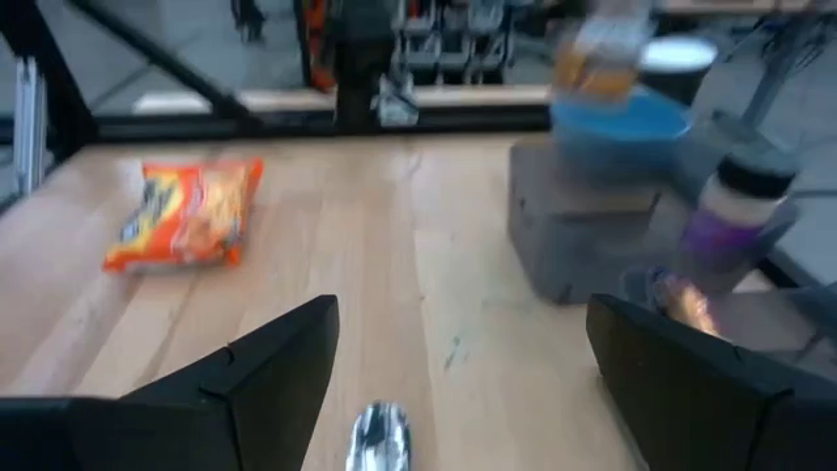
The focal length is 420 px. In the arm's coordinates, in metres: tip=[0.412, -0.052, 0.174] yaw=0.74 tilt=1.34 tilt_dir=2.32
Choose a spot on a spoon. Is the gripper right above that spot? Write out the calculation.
Spoon: at (379, 432)
Going straight down, the gripper lands: below the picture
Offset right in the picture ~ -0.034 m
Offset up in the picture ~ 0.054 m
Picture right, in the arm's axes = (cos(yaw), sin(yaw)) = (cos(0.74), sin(0.74)) = (0.738, 0.674)
Picture up, in the arm's axes = (-sin(yaw), cos(yaw)) = (-0.674, 0.738)
Move = offset right * picture right + offset up * picture up = -0.034 * (0.738, 0.674) + 0.054 * (-0.674, 0.738) = (-0.061, 0.017) m
Target = tip + move = (0.412, -0.052) + (-0.061, 0.017) = (0.351, -0.035) m
Distance to move = sqrt((-0.061)**2 + 0.017**2) = 0.063 m
Lined up (within 0.02 m)? 0.063 >= 0.02, so no
